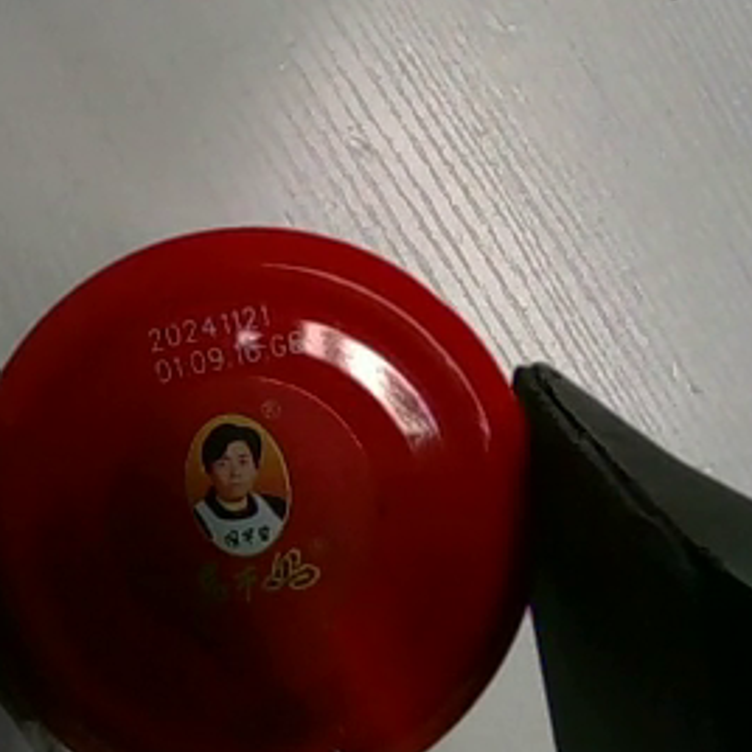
How wide is the red-capped jar from the gripper's point of view, in meters? Round it.
Answer:
About 0.06 m
depth of the red-capped jar
(in meters) Round it.
Answer:
About 0.12 m
